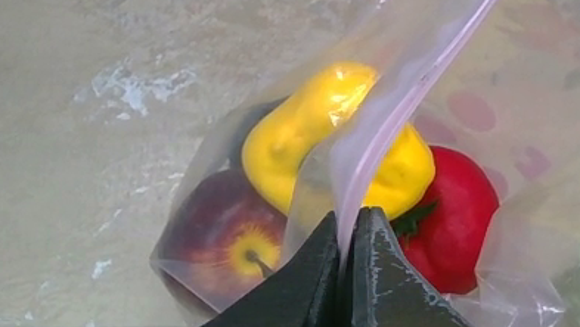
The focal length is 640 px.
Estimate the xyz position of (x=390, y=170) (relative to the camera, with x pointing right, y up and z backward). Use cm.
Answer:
(4.0, -0.2, -24.7)

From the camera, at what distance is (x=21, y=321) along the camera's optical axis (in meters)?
0.40

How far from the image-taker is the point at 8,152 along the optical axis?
42.9 centimetres

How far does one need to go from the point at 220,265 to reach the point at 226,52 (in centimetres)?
20.7

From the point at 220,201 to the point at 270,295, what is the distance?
0.20m

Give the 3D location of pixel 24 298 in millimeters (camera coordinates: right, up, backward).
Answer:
(-150, -77, -400)

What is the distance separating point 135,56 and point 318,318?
0.39 meters

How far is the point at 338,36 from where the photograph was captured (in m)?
0.45

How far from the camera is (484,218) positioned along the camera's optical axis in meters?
0.30

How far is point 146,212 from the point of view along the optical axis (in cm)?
41.4

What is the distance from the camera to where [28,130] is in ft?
1.42

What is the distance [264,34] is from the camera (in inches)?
17.90

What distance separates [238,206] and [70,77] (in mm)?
214

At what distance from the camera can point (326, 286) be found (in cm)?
10.1

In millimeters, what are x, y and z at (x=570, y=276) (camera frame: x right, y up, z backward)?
(152, -62, -330)

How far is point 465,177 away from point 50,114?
277 millimetres

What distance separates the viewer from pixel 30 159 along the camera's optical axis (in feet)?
1.40
